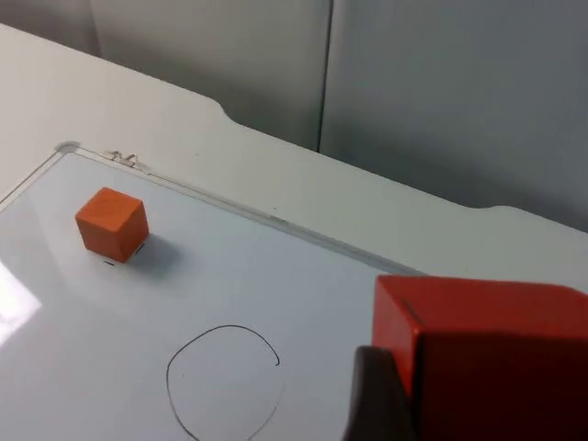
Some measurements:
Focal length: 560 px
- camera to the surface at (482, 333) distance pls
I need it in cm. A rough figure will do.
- 9 centimeters
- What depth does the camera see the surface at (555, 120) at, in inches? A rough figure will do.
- 25 inches
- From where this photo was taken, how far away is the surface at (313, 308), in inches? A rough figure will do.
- 23 inches
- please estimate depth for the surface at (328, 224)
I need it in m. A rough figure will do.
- 0.66 meters
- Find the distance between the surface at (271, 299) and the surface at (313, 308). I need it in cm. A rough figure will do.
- 4 centimeters
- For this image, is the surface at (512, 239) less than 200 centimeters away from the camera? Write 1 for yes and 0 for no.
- 1
